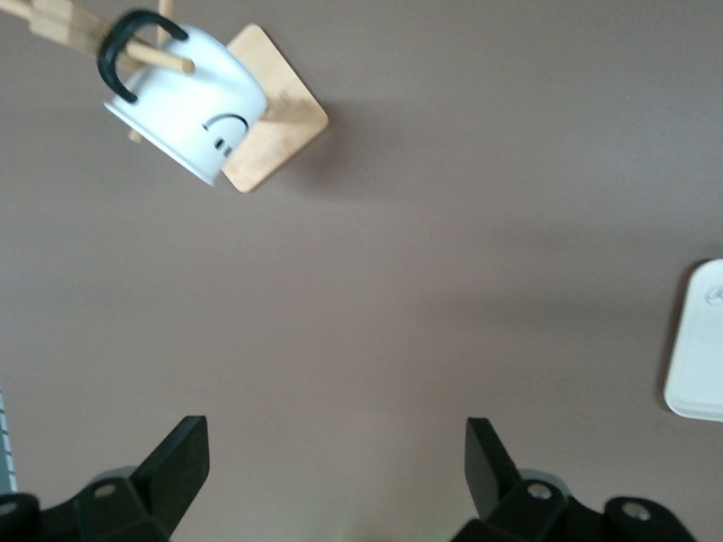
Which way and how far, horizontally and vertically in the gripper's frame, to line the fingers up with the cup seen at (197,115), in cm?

To center the cup seen at (197,115) on the tool axis, the gripper moves 11.0 cm left and 16.3 cm up.

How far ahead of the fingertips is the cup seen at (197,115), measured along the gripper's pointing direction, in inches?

Projected onto the approach axis, the distance from the fingertips to the cup seen at (197,115) comes to 6.4 in.

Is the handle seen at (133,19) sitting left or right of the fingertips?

Horizontally, the handle seen at (133,19) is offset from the gripper to the left.

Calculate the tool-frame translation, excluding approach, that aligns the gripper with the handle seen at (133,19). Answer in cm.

To center the handle seen at (133,19) on the tool axis, the gripper moves 13.9 cm left and 21.6 cm up.

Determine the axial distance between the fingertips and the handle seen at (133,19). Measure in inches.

Along the gripper's pointing direction, the handle seen at (133,19) lies ahead of the fingertips by 5.3 in.

